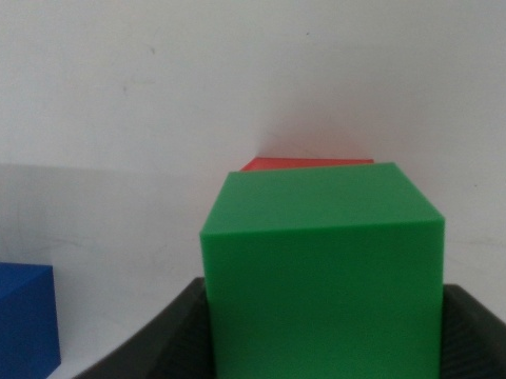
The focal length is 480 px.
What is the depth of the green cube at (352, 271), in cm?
10.3
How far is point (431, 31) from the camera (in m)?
0.186
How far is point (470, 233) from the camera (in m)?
0.203
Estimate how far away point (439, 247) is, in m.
0.103
